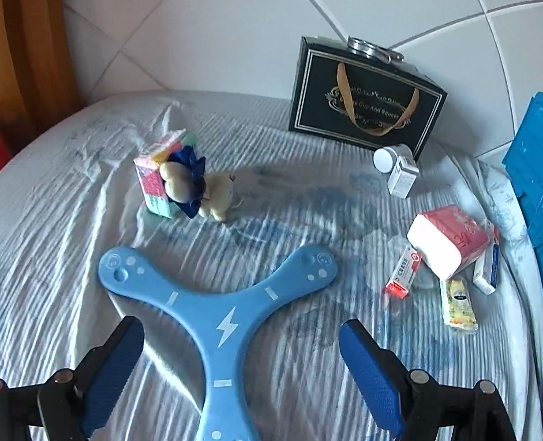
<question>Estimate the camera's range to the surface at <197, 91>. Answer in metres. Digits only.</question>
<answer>0.522</answer>
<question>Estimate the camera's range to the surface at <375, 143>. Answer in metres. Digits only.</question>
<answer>0.433</answer>
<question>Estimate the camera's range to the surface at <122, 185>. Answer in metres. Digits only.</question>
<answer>0.304</answer>
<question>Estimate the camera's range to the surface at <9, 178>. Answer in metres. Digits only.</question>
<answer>0.290</answer>
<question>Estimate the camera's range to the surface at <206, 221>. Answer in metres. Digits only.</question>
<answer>0.288</answer>
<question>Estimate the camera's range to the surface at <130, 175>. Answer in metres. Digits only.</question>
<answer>0.318</answer>
